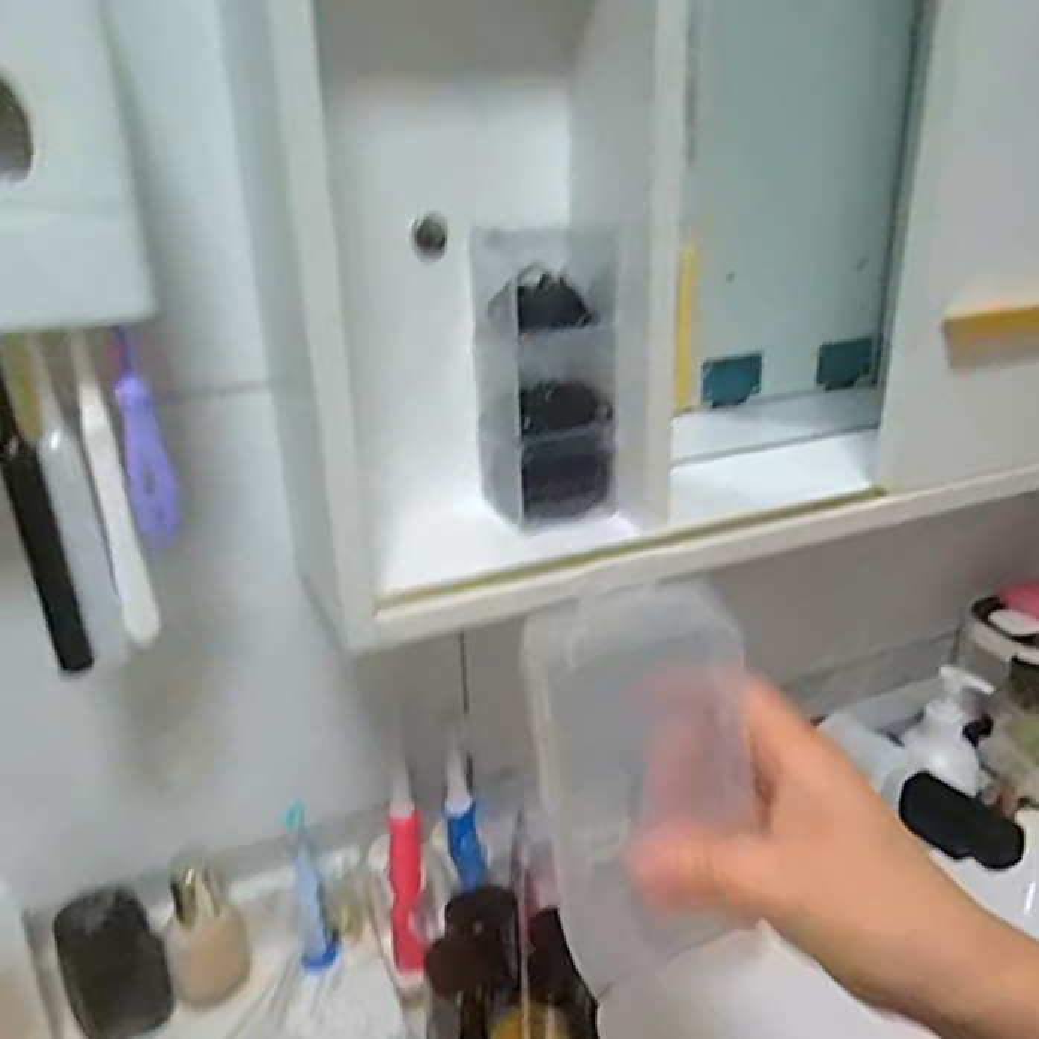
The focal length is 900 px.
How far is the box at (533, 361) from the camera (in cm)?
50.6
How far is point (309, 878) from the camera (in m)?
0.573
